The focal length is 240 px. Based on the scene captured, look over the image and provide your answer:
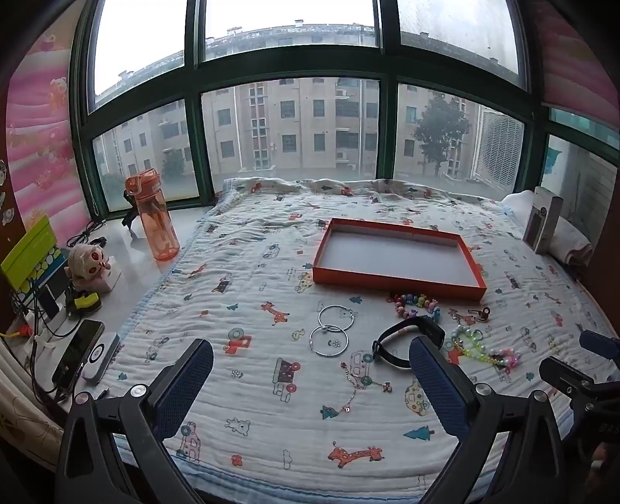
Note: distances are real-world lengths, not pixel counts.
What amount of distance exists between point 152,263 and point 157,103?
57.8cm

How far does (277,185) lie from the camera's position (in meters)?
0.707

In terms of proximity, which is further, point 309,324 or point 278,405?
point 309,324

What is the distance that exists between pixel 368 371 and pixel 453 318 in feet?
0.550

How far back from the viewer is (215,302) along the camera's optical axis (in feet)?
1.187

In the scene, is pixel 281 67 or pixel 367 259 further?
pixel 281 67

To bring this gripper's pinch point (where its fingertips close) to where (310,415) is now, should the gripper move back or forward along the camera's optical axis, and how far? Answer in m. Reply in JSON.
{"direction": "forward", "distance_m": 0.087}

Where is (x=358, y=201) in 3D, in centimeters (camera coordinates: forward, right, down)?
(66.6, 13.9, -19.8)

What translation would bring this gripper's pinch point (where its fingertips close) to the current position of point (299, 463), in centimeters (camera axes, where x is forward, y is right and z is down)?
(3.9, -1.0, 14.8)

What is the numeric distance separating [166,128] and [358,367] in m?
0.911

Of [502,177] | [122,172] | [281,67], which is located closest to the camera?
[281,67]

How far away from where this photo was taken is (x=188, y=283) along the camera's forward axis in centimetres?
40.5

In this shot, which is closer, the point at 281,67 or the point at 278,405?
the point at 278,405

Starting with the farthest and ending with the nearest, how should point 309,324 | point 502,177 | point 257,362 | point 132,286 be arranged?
point 502,177
point 132,286
point 309,324
point 257,362

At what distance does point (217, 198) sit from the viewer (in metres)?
0.735

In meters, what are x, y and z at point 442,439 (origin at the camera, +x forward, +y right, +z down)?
(0.172, 0.137, 0.177)

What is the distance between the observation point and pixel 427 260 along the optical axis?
437mm

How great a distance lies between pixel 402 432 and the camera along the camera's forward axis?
19.0 cm

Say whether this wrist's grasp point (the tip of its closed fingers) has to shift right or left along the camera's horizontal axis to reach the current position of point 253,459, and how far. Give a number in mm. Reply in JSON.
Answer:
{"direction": "left", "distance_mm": 55}

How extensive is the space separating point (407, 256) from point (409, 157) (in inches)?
16.93

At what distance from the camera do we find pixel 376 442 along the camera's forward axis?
7.28 inches

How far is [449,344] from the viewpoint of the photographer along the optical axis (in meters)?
0.278

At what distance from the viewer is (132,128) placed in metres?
0.599

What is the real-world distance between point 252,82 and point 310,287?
0.638m

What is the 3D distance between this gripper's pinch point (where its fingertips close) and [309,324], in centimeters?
19.7

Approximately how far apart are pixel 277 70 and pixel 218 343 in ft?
2.297

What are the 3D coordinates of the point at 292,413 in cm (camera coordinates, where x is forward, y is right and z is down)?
(21.9, -1.9, 15.2)
